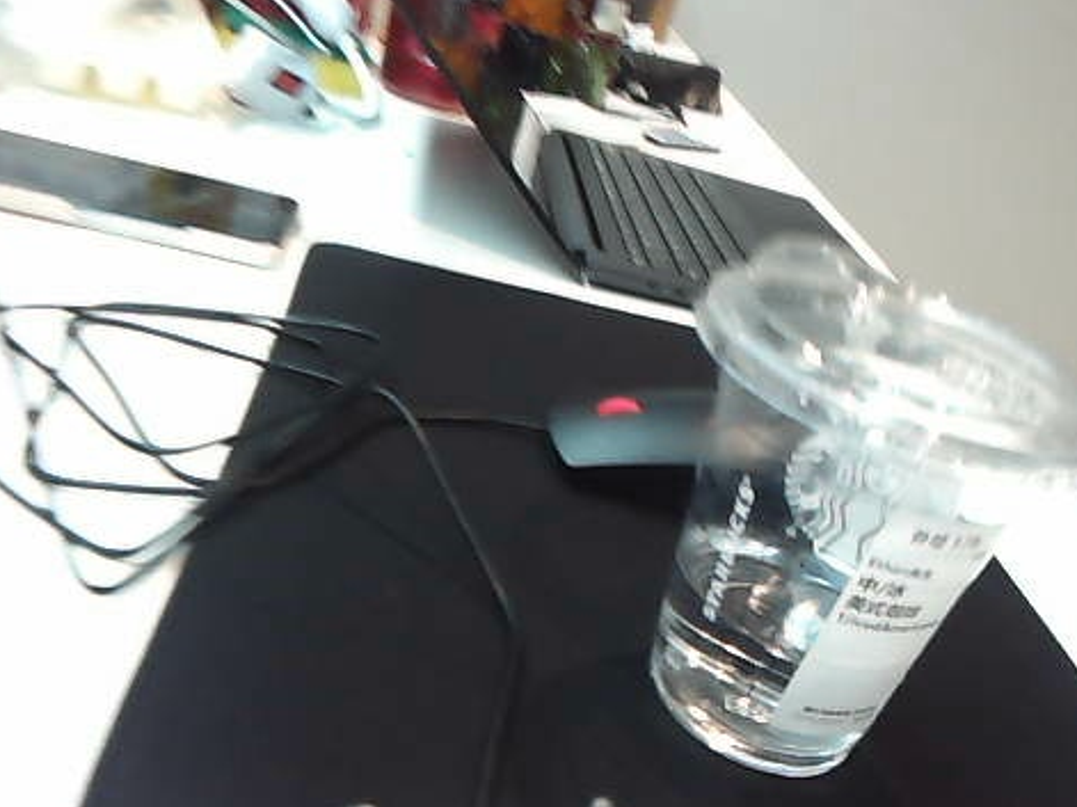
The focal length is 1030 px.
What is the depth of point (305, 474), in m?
0.32
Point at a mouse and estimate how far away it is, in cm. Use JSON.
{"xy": [620, 428], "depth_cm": 36.5}
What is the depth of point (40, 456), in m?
0.30
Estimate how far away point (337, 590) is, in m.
0.28
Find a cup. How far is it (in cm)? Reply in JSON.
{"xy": [849, 549], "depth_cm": 22.1}
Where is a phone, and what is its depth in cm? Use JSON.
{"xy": [85, 186], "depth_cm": 45.2}
